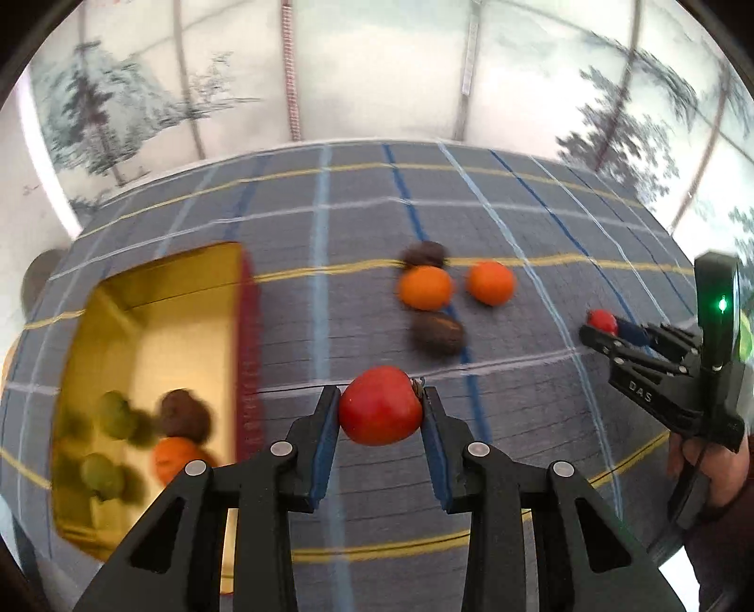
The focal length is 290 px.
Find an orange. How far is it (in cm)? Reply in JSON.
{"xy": [425, 287], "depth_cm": 20.8}
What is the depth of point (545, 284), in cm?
25.0
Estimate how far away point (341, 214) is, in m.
0.303
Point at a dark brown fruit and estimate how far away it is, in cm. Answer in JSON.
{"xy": [184, 417], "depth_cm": 14.7}
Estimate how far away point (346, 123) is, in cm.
69.6
